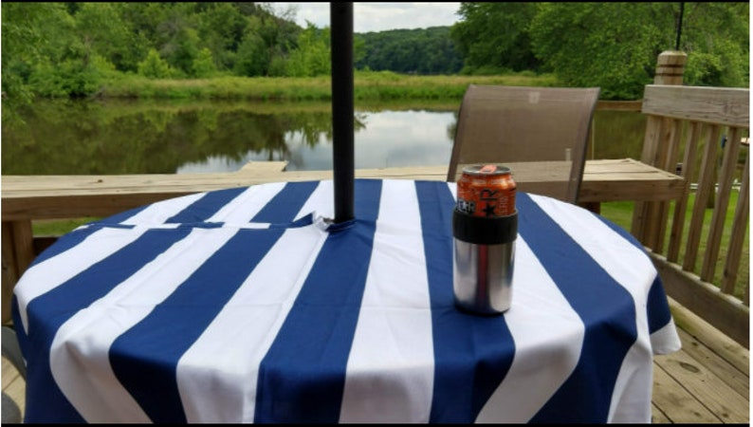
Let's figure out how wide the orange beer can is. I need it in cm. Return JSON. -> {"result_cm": 6}
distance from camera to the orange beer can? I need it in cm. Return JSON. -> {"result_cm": 90}
